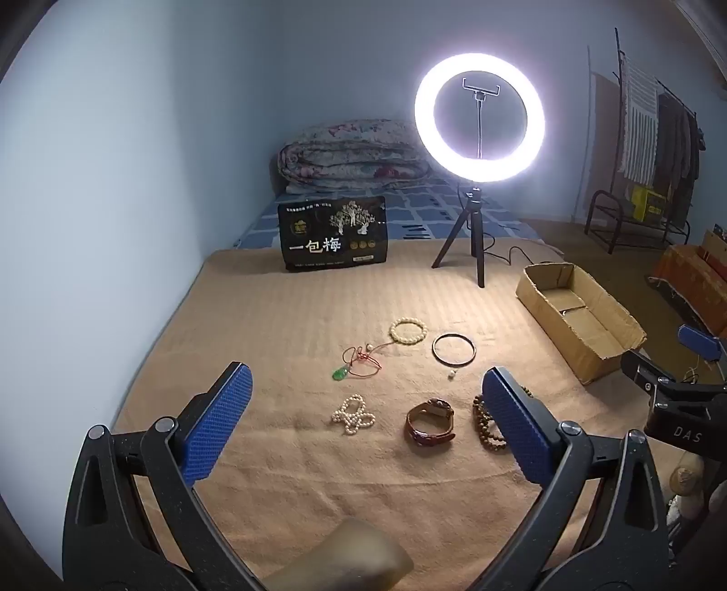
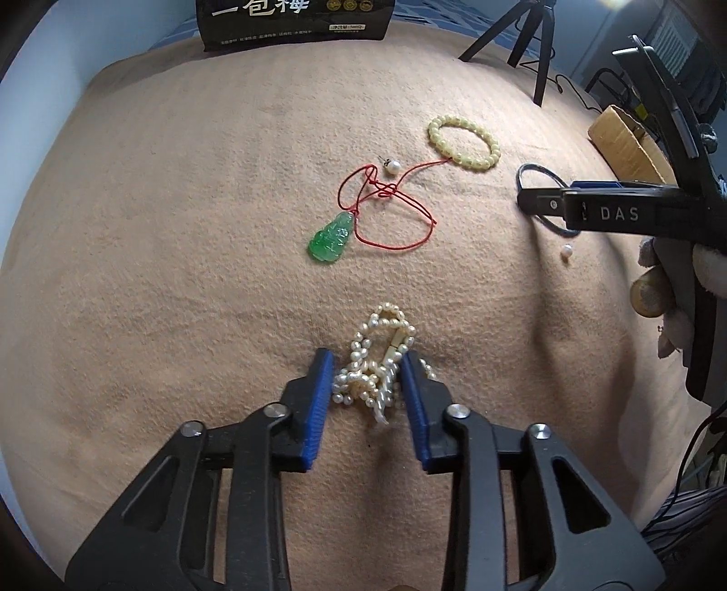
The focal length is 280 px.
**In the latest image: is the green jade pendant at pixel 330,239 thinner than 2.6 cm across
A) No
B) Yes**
B

